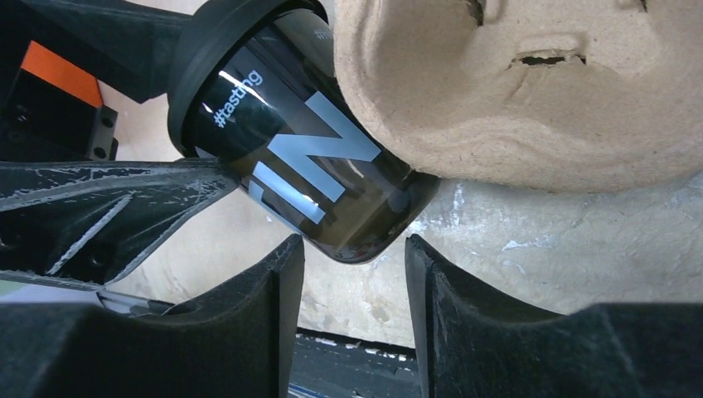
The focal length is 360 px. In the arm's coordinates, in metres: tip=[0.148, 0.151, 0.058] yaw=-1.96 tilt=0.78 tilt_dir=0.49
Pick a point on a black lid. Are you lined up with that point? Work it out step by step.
Black lid: at (225, 18)
Spot straight below the gripper: (354, 241)
Error right in the picture ≈ -0.035 m
Error up in the picture ≈ 0.083 m
Picture right, in the arm's axes = (cos(yaw), sin(yaw)) = (cos(-1.96), sin(-1.96)) = (-0.379, -0.925)
Picture up, in the arm's axes = (-sin(yaw), cos(yaw)) = (0.925, -0.379)
Move = error right · picture right + error up · picture up = -0.035 · (-0.379, -0.925) + 0.083 · (0.925, -0.379) = (0.090, 0.001) m
Target = tip + move = (0.148, 0.151) + (0.090, 0.001) = (0.238, 0.152) m
Length of the move = √(0.090² + 0.001²) = 0.090 m
Lined up (within 0.02 m)? 0.090 ≥ 0.02, so no
